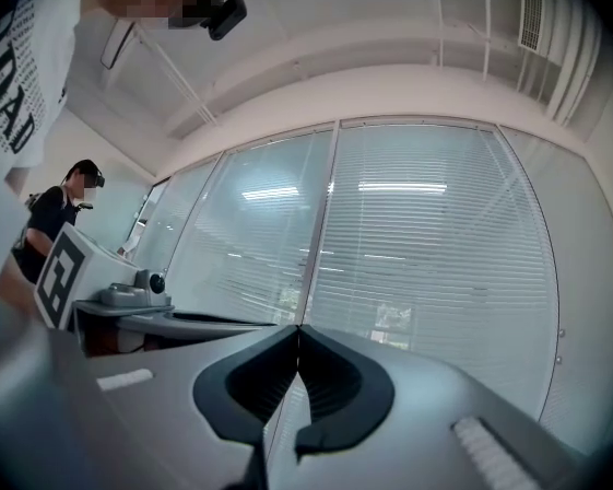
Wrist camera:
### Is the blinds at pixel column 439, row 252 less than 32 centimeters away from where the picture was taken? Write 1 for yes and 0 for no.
0

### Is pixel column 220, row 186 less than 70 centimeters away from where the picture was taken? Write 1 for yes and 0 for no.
0

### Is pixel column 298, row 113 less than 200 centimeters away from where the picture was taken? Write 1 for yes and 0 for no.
1

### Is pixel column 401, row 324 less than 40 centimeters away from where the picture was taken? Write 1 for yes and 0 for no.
0

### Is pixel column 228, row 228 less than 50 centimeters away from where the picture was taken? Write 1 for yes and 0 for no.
0

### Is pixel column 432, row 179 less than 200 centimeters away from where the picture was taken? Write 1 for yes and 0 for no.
1

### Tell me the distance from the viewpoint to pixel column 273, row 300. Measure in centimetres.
75.6

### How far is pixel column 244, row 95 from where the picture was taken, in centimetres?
176.9

